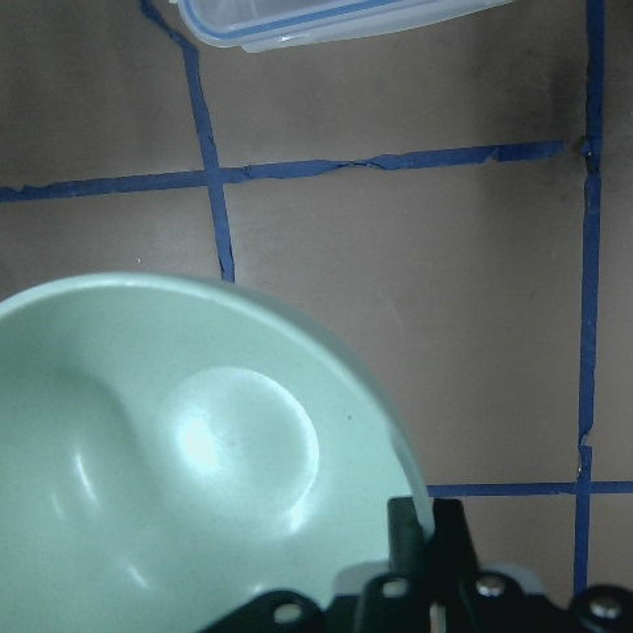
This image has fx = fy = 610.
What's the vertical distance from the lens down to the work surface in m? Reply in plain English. The camera is at 0.387 meters.
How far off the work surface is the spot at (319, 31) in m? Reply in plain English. Its height is 0.070 meters.
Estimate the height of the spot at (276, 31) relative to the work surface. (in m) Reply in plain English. Its height is 0.074 meters.
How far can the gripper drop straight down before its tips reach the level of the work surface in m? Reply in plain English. The tips are 0.255 meters up.
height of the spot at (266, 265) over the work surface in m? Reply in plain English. It's 0.000 meters up.
